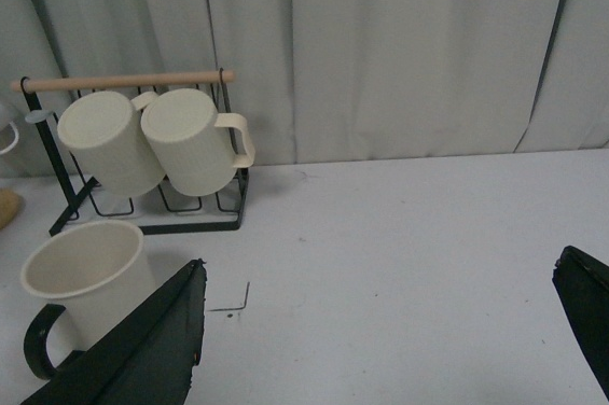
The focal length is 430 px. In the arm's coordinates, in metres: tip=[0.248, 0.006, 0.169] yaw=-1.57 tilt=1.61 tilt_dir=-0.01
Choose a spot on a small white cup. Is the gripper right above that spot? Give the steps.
Small white cup: at (92, 270)
Where the gripper would land: below the image
Error right in the image ≈ -0.235 m
Error up in the image ≈ 0.229 m
Image right, in the arm's axes = (cos(yaw), sin(yaw)) = (cos(-1.57), sin(-1.57)) = (0.001, -1.000)
Image up, in the arm's axes = (-sin(yaw), cos(yaw)) = (1.000, 0.001)
Move = error right × image right + error up × image up = -0.235 × (0.001, -1.000) + 0.229 × (1.000, 0.001) = (0.229, 0.235) m
New position = tip + move = (0.248, 0.006) + (0.229, 0.235) = (0.477, 0.241) m
Length of the move = √(0.229² + 0.235²) = 0.328 m
Lined up (within 0.02 m)? 0.328 ≥ 0.02, so no
